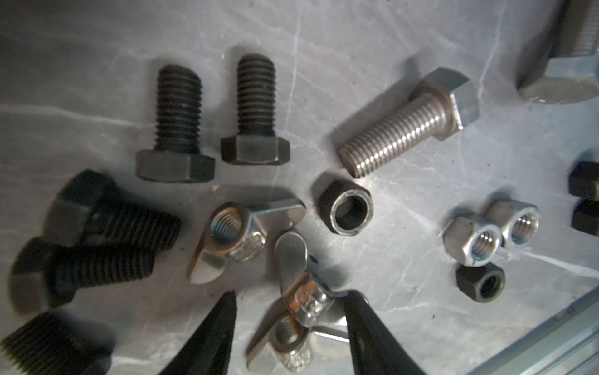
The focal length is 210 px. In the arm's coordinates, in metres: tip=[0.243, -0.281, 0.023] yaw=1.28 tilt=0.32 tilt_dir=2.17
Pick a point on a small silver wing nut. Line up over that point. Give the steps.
Small silver wing nut: at (292, 260)
Spot straight below the gripper: (290, 305)
Error right in the image: about 0.002 m
Error up in the image: about 0.018 m
Image right, in the arm's axes = (cos(yaw), sin(yaw)) = (cos(1.28), sin(1.28)) = (0.287, 0.958)
Image up, in the arm's axes = (-sin(yaw), cos(yaw)) = (-0.958, 0.287)
Move = error right * image right + error up * image up = 0.002 * (0.287, 0.958) + 0.018 * (-0.958, 0.287) = (-0.017, 0.007) m
Goal = tip + move = (0.243, -0.281) + (-0.017, 0.007) = (0.226, -0.274) m
Length of the move = sqrt((-0.017)^2 + 0.007^2) = 0.018 m
Already lined up (within 0.02 m)? 0.018 < 0.02, so yes
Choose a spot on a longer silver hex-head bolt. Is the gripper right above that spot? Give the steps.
Longer silver hex-head bolt: at (412, 119)
Spot straight below the gripper: (290, 305)
Error right in the image: about 0.047 m
Error up in the image: about 0.074 m
Image right, in the arm's axes = (cos(yaw), sin(yaw)) = (cos(1.28), sin(1.28)) = (0.287, 0.958)
Image up, in the arm's axes = (-sin(yaw), cos(yaw)) = (-0.958, 0.287)
Move = error right * image right + error up * image up = 0.047 * (0.287, 0.958) + 0.074 * (-0.958, 0.287) = (-0.057, 0.066) m
Goal = tip + move = (0.243, -0.281) + (-0.057, 0.066) = (0.186, -0.215) m
Length of the move = sqrt((-0.057)^2 + 0.066^2) = 0.087 m
Lined up (within 0.02 m)? 0.087 >= 0.02, so no
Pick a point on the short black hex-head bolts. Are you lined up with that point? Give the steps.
Short black hex-head bolts: at (175, 130)
Spot straight below the gripper: (290, 305)
Error right in the image: about -0.038 m
Error up in the image: about 0.071 m
Image right, in the arm's axes = (cos(yaw), sin(yaw)) = (cos(1.28), sin(1.28)) = (0.287, 0.958)
Image up, in the arm's axes = (-sin(yaw), cos(yaw)) = (-0.958, 0.287)
Move = error right * image right + error up * image up = -0.038 * (0.287, 0.958) + 0.071 * (-0.958, 0.287) = (-0.079, -0.016) m
Goal = tip + move = (0.243, -0.281) + (-0.079, -0.016) = (0.164, -0.297) m
Length of the move = sqrt((-0.079)^2 + (-0.016)^2) = 0.081 m
Lined up (within 0.02 m)? 0.081 >= 0.02, so no
